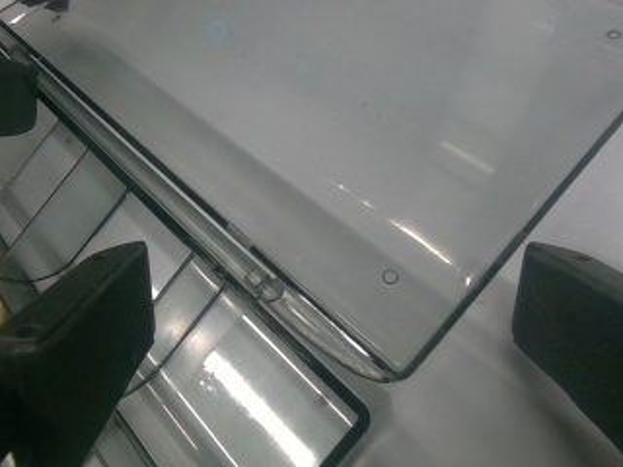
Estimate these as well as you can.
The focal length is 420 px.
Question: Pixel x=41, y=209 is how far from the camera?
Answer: Its depth is about 16.9 centimetres.

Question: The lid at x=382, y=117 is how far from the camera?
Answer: Its depth is about 13.6 centimetres.

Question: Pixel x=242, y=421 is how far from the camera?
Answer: Its depth is about 12.3 centimetres.

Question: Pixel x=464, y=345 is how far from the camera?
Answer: Its depth is about 11.2 centimetres.

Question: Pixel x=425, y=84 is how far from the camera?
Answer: Its depth is about 13.5 centimetres.

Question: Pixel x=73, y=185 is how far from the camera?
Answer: Its depth is about 16.7 centimetres.

